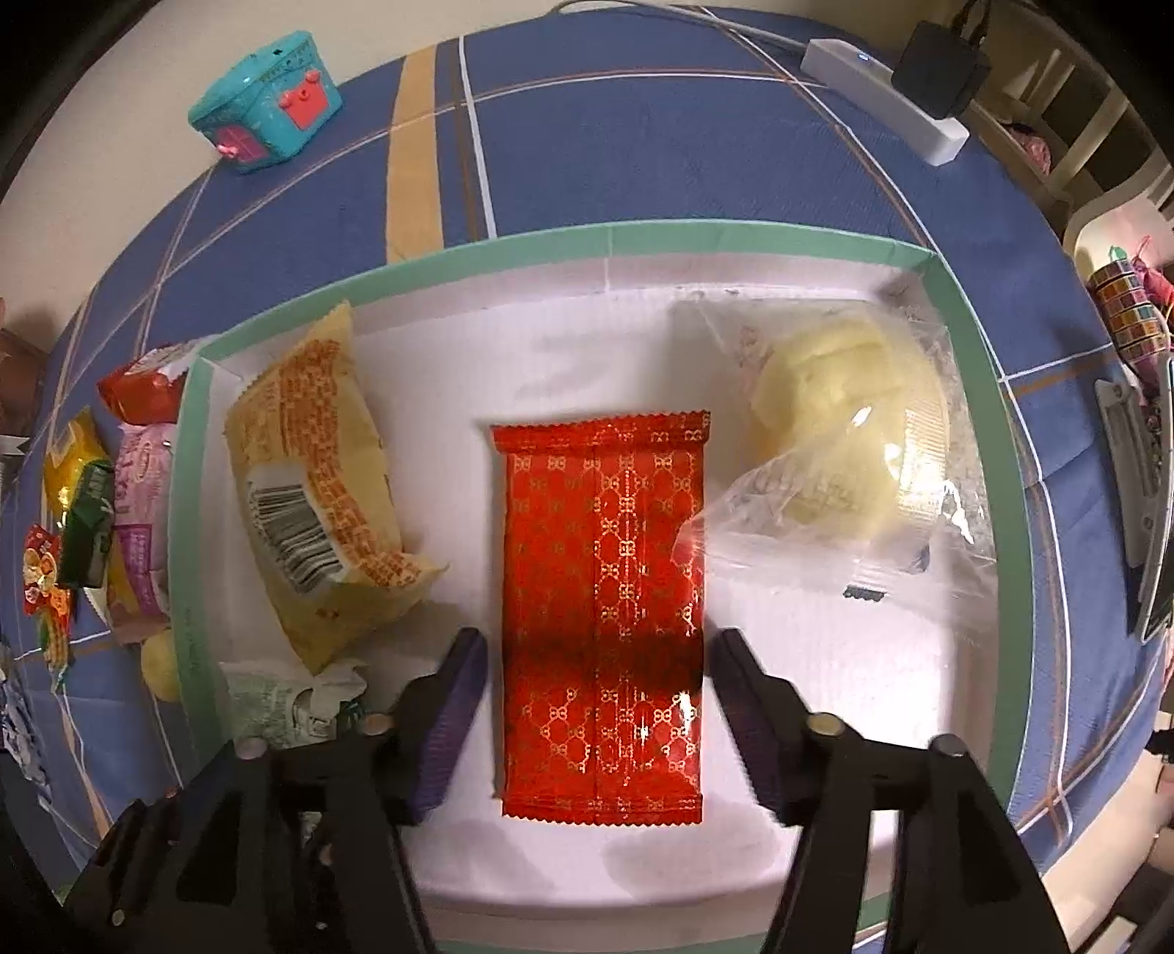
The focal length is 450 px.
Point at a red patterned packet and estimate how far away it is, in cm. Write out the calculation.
Location: (602, 609)
Edge pixels: (502, 618), (701, 618)
Apparent size = 701 - 502 = 199 px
Physical size ~ 5.5 cm
Distance = focal length * physical size / apparent size = 450 * 5.5 / 199 = 12.4 cm
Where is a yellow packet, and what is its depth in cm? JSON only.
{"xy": [315, 470], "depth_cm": 10.4}
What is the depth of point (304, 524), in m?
0.10
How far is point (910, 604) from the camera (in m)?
0.12
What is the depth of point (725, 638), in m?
0.11
